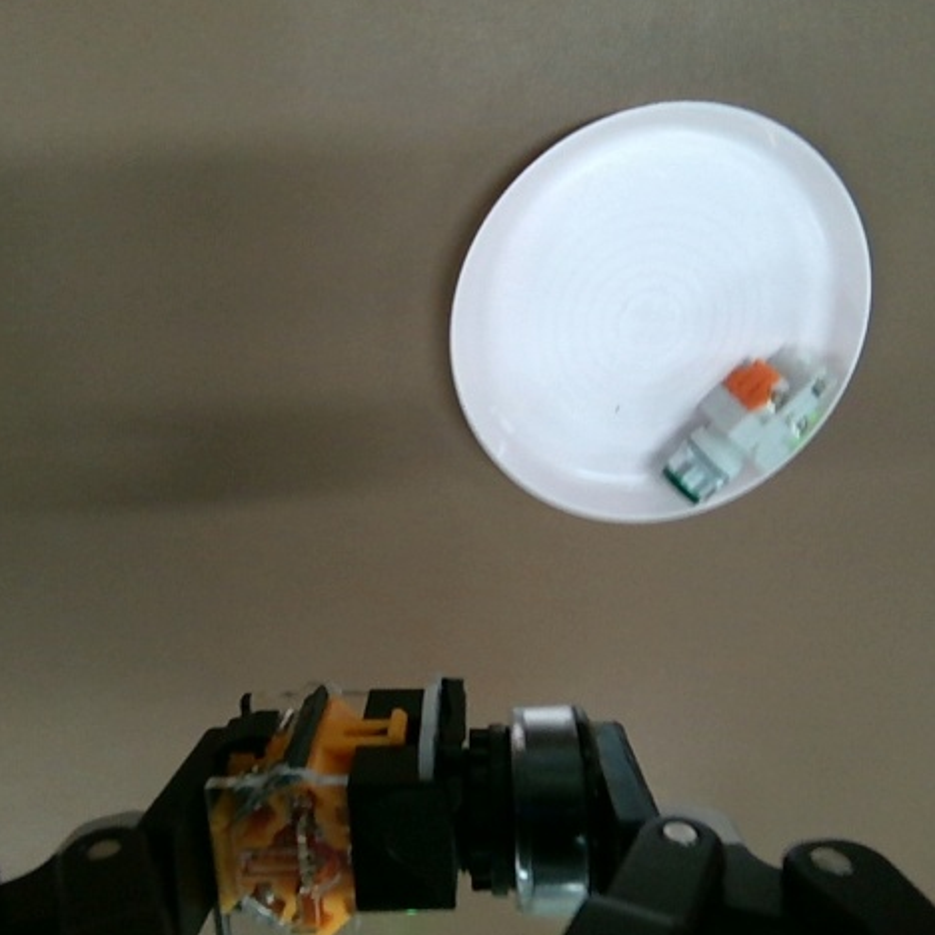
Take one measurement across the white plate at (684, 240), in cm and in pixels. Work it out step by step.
Real size: about 18.6 cm
Edge pixels: (510, 474), (809, 146)
Size in pixels = sqrt((809 - 510)^2 + (474 - 146)^2) = 444 px
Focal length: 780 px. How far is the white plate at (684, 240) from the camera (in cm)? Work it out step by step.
Distance from the camera = focal length * real size / size in pixels = 780 * 18.6 / 444 = 32.7 cm
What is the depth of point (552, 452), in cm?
37.1
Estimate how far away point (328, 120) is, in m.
0.31
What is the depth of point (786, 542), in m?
0.41
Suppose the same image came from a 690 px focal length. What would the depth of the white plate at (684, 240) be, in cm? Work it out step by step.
Distance from the camera = focal length * real size / size in pixels = 690 * 18.6 / 444 = 28.9 cm
